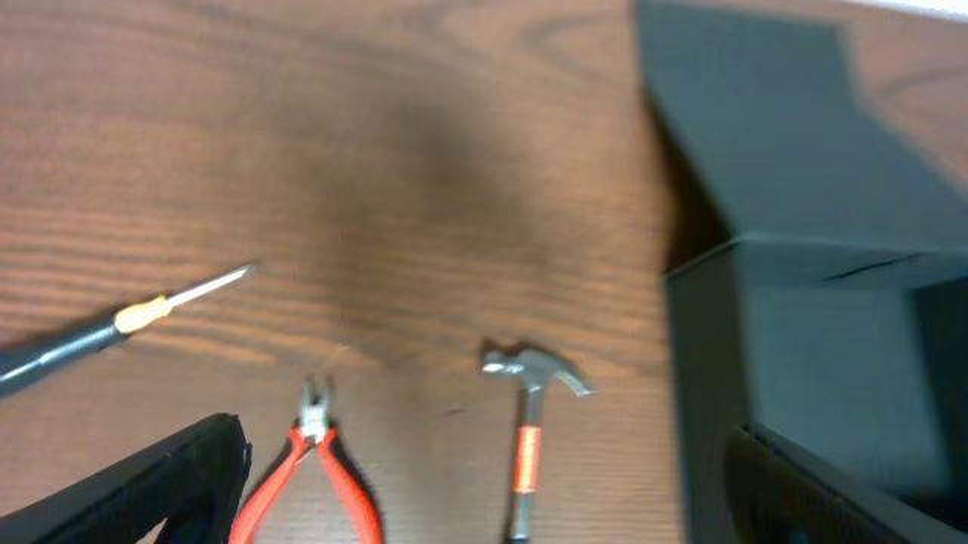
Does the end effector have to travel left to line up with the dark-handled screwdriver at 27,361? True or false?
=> True.
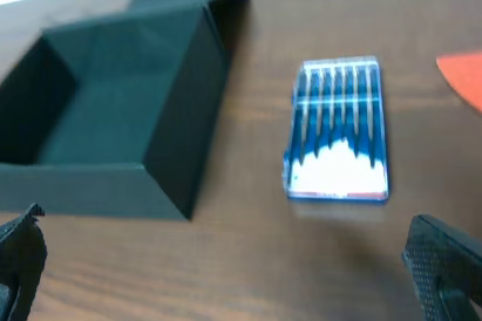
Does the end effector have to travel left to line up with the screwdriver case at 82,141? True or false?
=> True.
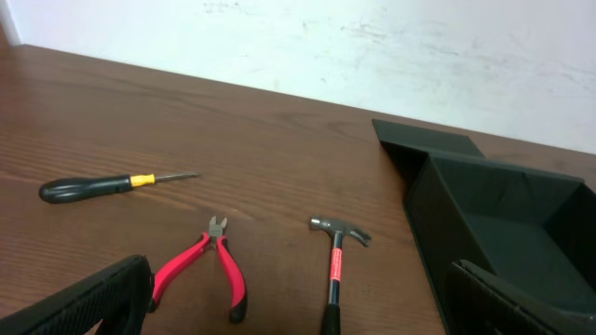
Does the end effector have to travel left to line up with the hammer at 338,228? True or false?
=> False.
